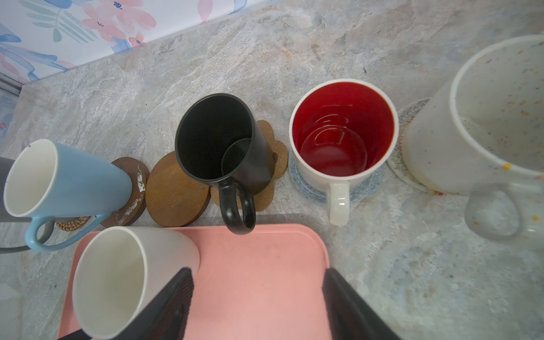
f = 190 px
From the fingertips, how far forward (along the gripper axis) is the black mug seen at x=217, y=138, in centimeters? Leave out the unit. 17.1
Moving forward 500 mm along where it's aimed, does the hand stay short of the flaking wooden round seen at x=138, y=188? no
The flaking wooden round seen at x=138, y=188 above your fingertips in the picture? yes
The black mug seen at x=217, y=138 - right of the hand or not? no
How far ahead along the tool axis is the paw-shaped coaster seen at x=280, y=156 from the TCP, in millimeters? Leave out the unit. 171
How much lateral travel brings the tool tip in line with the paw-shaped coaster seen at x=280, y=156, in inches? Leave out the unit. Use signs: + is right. +1.3
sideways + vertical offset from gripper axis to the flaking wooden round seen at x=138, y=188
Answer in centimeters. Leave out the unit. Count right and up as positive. (-18.2, -7.2)
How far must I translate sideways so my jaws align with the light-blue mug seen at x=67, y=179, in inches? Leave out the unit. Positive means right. -8.2
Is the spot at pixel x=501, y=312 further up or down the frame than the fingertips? down
